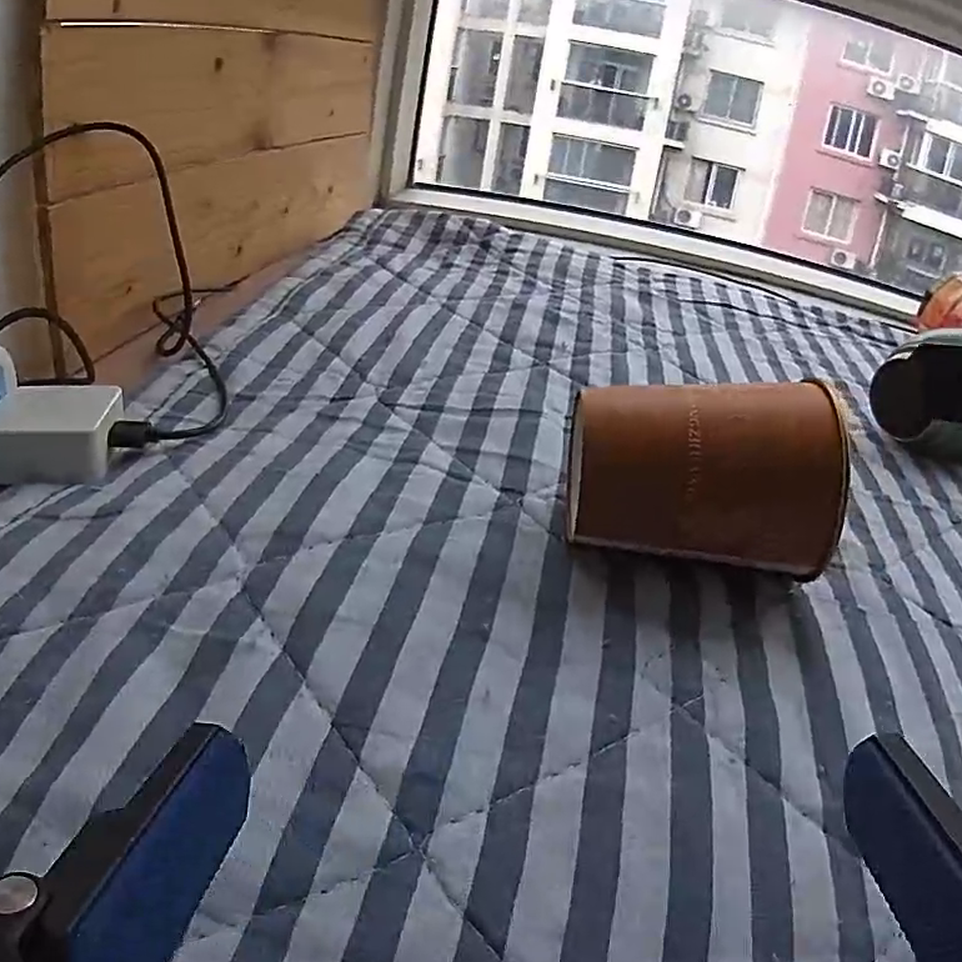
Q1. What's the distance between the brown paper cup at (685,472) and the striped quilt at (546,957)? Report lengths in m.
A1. about 0.149 meters

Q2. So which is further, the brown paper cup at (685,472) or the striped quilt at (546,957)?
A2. the brown paper cup

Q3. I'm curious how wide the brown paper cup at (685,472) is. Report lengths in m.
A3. about 0.057 meters

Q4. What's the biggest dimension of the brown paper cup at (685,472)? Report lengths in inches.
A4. about 3.5 inches

